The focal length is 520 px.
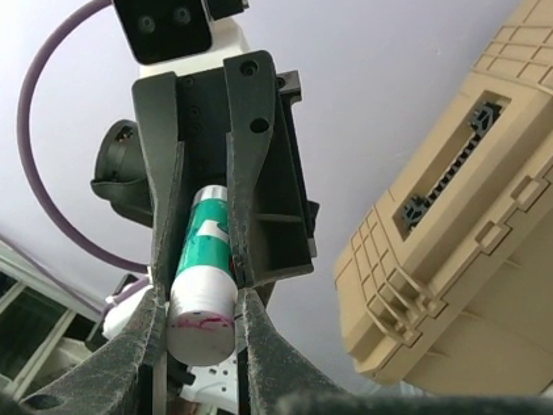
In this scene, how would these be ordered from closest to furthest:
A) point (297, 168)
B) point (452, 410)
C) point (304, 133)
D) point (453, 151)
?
point (452, 410)
point (297, 168)
point (453, 151)
point (304, 133)

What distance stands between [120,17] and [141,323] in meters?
0.18

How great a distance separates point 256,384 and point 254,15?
67.5 centimetres

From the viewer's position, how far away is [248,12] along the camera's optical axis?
69.1cm

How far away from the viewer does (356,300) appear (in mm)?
582

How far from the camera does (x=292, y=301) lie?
2.875 ft

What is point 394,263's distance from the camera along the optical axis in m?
0.54

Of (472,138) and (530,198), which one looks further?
(472,138)

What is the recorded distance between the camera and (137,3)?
241 mm

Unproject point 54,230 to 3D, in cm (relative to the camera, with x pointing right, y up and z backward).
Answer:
(-38.2, -3.9, -85.5)

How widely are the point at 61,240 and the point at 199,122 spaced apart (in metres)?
0.72

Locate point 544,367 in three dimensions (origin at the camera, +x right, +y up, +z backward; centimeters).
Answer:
(28.0, -16.8, -55.4)

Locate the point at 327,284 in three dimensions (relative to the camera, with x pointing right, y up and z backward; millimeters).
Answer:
(83, -127, -854)

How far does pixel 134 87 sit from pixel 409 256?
1.191 ft

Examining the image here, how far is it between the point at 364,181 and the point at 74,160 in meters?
0.45

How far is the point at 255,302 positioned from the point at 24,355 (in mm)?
2883

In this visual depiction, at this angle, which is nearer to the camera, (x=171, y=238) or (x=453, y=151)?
(x=171, y=238)

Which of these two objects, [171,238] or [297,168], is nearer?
[171,238]

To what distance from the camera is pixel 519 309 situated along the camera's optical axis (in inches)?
20.57

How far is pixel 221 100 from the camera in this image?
0.786ft

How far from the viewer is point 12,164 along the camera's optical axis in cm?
81.0

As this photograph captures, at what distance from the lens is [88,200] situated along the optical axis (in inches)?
32.25

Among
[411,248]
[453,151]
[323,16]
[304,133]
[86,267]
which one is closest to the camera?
[411,248]
